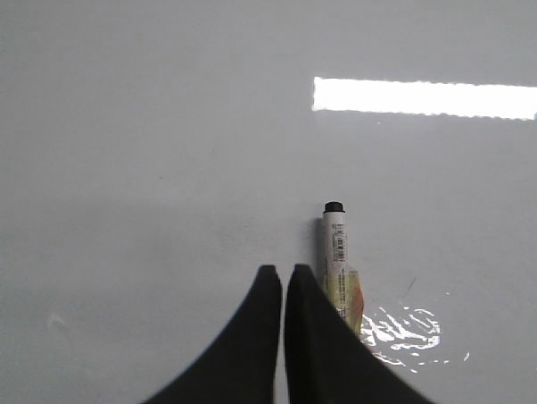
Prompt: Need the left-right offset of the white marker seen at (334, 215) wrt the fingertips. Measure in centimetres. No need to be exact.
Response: Right by 4 cm.

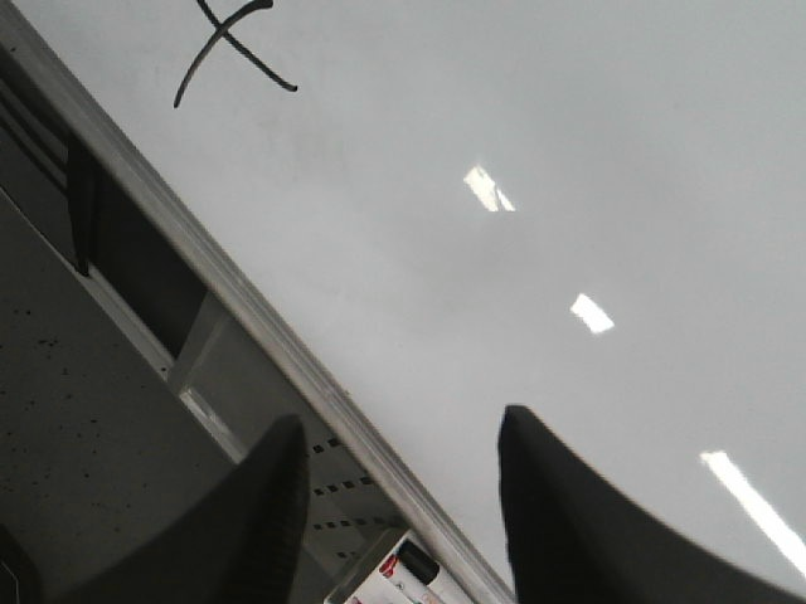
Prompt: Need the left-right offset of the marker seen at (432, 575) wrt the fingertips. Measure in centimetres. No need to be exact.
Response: Right by 2 cm.

